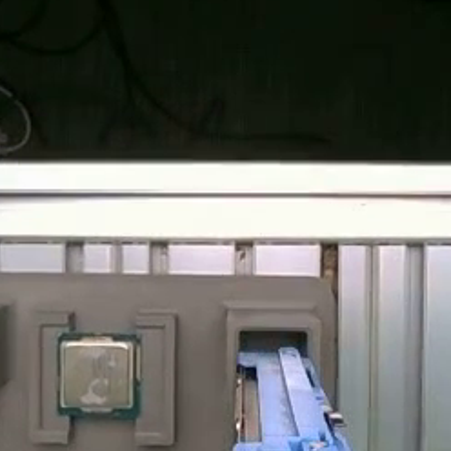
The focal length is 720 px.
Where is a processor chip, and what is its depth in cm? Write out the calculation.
Position in the image: (95, 364)
Opposite edges: (99, 335), (99, 415)
Size in the image = 415 − 335 = 80 px
Physical size ≈ 3.6 cm
Depth = focal length × physical size / size in the image = 720 × 3.6 / 80 = 32.4 cm
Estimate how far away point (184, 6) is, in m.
1.16
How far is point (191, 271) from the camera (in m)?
0.34
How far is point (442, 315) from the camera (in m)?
0.34
